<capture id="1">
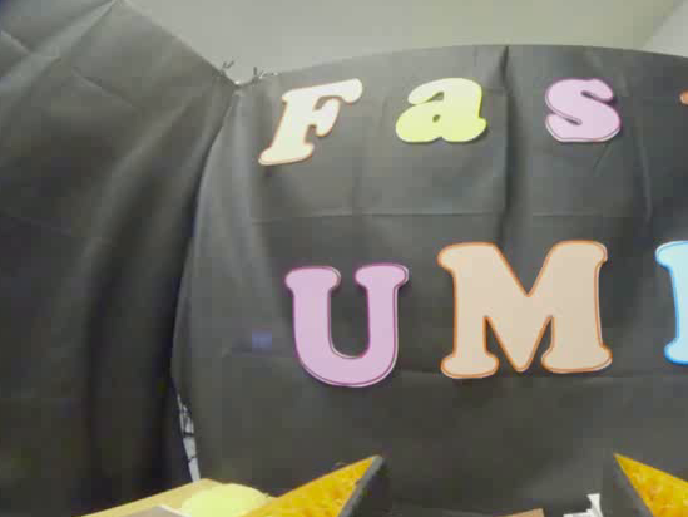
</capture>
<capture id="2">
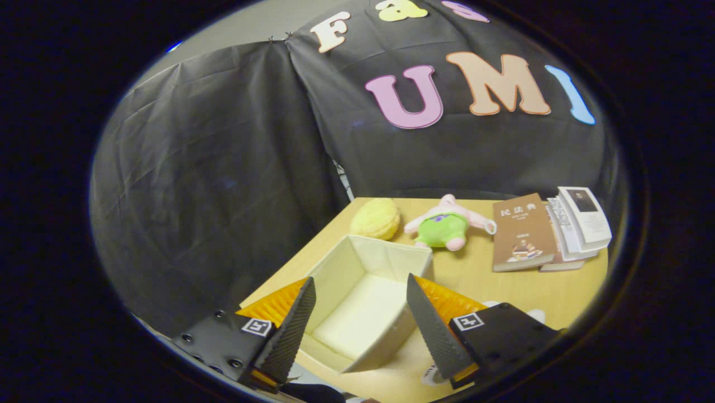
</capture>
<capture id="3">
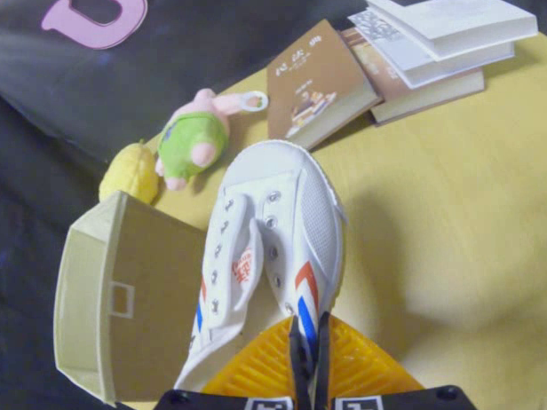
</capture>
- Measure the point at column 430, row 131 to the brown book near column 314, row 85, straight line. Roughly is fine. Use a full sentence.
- The distance from the point at column 430, row 131 to the brown book near column 314, row 85 is 172 mm.
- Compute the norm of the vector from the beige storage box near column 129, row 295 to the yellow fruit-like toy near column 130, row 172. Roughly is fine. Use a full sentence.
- The vector from the beige storage box near column 129, row 295 to the yellow fruit-like toy near column 130, row 172 has a length of 366 mm.
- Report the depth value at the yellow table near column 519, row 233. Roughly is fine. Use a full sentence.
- In this image, the depth of the yellow table near column 519, row 233 is roughly 203 mm.
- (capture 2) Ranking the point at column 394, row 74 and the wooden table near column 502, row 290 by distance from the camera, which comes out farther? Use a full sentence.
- Of the point at column 394, row 74 and the wooden table near column 502, row 290, the one sitting further away is the point at column 394, row 74.
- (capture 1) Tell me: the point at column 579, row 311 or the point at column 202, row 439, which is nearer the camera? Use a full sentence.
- From the camera's viewpoint, the closer of the point at column 579, row 311 and the point at column 202, row 439 is the point at column 579, row 311.
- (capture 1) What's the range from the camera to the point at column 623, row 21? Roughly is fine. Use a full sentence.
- The z-distance from the camera to the point at column 623, row 21 is 1641 mm.
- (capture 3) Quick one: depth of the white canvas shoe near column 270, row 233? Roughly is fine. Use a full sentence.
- The image puts the white canvas shoe near column 270, row 233 at a depth of 169 mm.
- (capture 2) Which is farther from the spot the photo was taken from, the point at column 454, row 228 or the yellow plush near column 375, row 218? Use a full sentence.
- Of the point at column 454, row 228 and the yellow plush near column 375, row 218, the more distant from the viewpoint is the yellow plush near column 375, row 218.
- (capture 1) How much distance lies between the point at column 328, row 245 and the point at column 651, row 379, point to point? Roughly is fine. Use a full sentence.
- As the crow flies, the point at column 328, row 245 to the point at column 651, row 379 is 817 mm.
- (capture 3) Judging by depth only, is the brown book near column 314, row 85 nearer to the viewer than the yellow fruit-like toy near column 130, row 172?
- yes
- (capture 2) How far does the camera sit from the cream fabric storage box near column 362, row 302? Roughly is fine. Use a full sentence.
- The distance between the lens and the cream fabric storage box near column 362, row 302 is 378 mm.
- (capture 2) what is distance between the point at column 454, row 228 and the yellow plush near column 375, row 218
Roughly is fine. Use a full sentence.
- Taking depth into account, the point at column 454, row 228 and the yellow plush near column 375, row 218 are 238 mm apart.
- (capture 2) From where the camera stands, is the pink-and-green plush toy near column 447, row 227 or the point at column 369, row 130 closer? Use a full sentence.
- In the depth comparison of the pink-and-green plush toy near column 447, row 227 and the point at column 369, row 130, the closer one is the pink-and-green plush toy near column 447, row 227.
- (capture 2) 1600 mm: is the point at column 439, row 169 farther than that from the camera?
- no
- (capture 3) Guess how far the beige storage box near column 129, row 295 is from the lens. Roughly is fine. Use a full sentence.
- Along the camera's viewing axis, the beige storage box near column 129, row 295 is 267 mm out.
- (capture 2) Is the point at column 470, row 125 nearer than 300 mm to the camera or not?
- no
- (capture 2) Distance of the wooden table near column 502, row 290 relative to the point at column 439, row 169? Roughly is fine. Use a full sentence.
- A string stretched from the point at column 439, row 169 to the wooden table near column 502, row 290 would measure 604 mm.
